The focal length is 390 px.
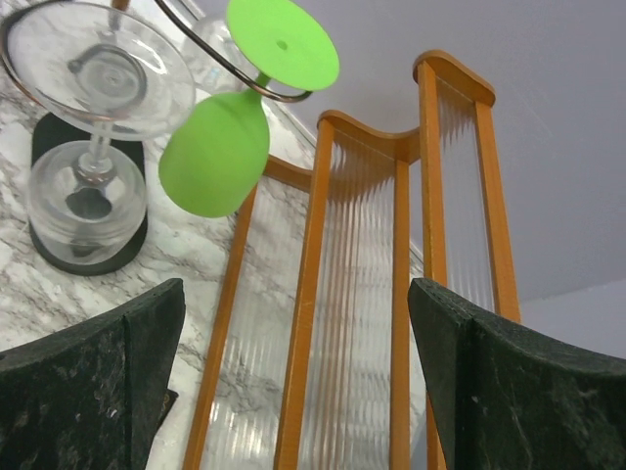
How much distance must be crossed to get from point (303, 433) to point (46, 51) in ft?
1.139

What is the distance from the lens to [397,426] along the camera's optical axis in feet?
1.235

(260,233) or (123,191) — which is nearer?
(123,191)

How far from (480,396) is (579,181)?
54.8cm

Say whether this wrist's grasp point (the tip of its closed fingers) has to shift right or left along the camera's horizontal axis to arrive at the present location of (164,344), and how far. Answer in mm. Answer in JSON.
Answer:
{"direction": "left", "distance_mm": 42}

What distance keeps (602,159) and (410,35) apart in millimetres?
296

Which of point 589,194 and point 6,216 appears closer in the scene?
point 6,216

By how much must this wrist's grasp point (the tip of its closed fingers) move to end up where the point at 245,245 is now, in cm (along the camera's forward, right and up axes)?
(39.8, -9.1, 0.6)

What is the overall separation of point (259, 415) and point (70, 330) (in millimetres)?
430

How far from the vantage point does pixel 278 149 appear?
0.643 meters

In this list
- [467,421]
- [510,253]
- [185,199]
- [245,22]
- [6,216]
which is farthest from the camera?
[6,216]

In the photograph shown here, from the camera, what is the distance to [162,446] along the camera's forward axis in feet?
1.344

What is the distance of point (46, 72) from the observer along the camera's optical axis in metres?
0.153

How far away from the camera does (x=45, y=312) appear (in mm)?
400

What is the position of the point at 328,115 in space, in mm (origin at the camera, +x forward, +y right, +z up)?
(484, 17, 153)

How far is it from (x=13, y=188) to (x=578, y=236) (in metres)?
0.744

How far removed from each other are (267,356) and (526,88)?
0.479 meters

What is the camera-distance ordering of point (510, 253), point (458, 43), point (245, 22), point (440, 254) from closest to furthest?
point (245, 22), point (440, 254), point (510, 253), point (458, 43)

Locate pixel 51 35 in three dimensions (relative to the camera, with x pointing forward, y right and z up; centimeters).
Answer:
(15.7, -10.9, 8.3)

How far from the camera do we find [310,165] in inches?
26.34

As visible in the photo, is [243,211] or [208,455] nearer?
[208,455]

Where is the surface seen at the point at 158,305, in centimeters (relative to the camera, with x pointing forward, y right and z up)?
(12.1, -4.9, -2.2)

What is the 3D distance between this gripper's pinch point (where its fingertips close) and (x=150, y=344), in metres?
0.057

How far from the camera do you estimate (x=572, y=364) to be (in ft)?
0.212

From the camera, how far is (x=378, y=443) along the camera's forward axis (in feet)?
1.366

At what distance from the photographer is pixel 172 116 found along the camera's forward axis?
0.564 ft

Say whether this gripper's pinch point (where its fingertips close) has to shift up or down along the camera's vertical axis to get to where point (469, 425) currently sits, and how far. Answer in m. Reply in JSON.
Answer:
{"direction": "down", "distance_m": 0.029}
